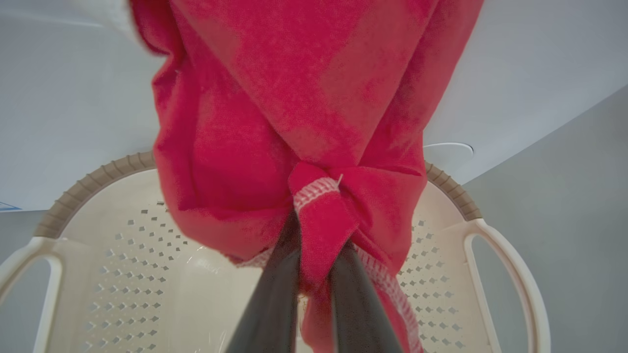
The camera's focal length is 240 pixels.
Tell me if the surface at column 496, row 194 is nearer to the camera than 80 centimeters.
Yes
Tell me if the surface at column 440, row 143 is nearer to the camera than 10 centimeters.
No
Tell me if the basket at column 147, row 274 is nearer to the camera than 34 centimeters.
Yes
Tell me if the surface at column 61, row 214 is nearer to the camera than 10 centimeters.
No
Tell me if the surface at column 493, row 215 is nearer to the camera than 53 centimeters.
Yes
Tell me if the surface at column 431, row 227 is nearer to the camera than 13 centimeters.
No
